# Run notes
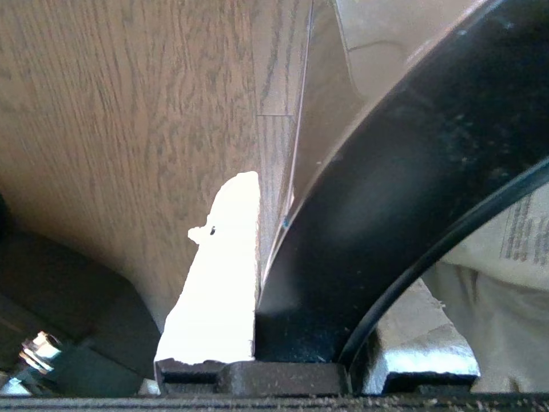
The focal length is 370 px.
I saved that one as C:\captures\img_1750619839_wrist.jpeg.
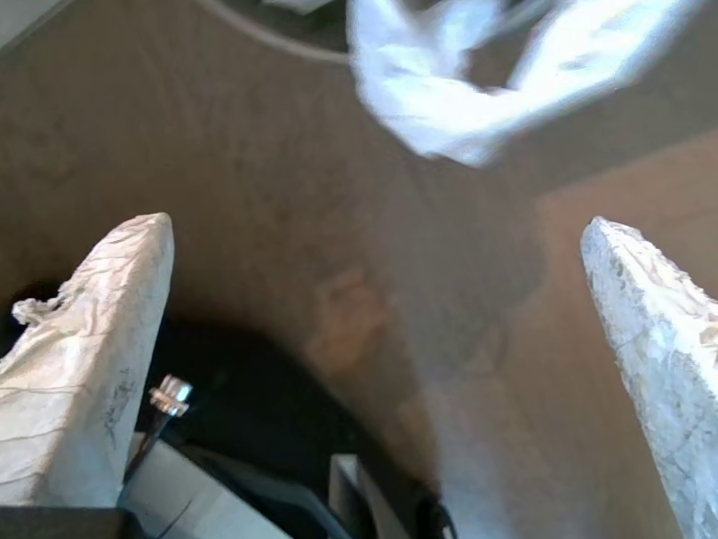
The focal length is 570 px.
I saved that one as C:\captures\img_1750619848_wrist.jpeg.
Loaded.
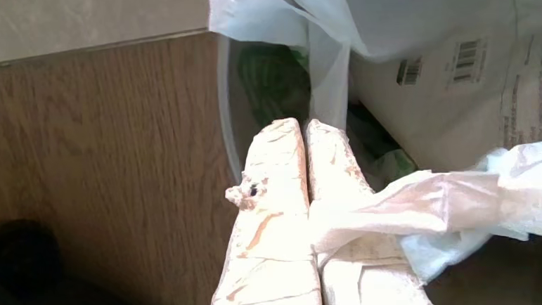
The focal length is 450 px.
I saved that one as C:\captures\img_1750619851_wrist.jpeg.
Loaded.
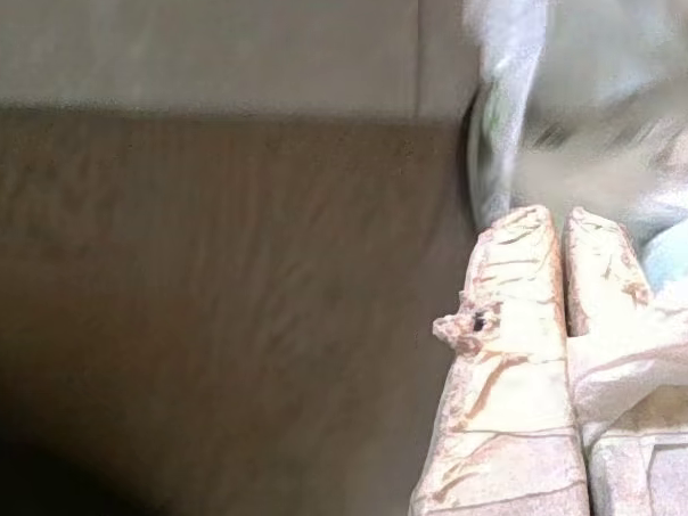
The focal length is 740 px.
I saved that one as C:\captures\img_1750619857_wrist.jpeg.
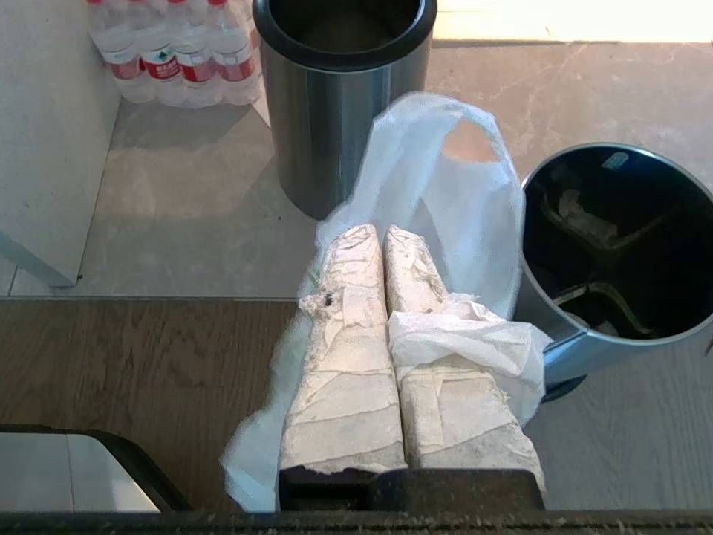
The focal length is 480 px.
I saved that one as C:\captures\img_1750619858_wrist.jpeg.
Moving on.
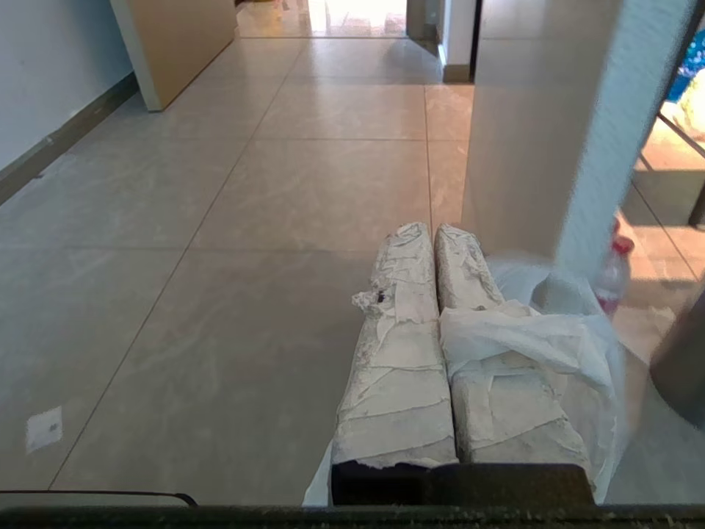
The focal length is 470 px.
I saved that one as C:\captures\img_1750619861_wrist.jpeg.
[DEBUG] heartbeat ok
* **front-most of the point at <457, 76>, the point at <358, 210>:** the point at <358, 210>
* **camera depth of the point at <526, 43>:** 50.7 centimeters
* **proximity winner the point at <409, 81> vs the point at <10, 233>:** the point at <10, 233>
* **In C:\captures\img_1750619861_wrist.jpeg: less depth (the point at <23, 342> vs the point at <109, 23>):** the point at <23, 342>
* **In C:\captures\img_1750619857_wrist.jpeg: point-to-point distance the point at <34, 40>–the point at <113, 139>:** 10.7 centimeters
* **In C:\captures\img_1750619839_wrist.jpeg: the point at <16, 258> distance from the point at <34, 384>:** 19.4 centimeters
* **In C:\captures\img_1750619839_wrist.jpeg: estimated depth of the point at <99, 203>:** 52.3 centimeters
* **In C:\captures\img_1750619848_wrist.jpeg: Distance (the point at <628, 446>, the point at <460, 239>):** 36.5 centimeters
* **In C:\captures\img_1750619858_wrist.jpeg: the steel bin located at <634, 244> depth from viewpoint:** 53.9 centimeters
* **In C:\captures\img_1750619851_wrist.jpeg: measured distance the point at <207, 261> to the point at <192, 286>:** 4.9 centimeters
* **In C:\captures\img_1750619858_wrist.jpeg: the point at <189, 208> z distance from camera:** 78.4 centimeters
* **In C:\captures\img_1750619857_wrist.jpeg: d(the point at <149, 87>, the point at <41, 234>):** 16.6 centimeters
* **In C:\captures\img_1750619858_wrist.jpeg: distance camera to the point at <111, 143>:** 82.9 centimeters
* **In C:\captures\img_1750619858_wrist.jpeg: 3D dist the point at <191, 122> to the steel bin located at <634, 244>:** 72.0 centimeters
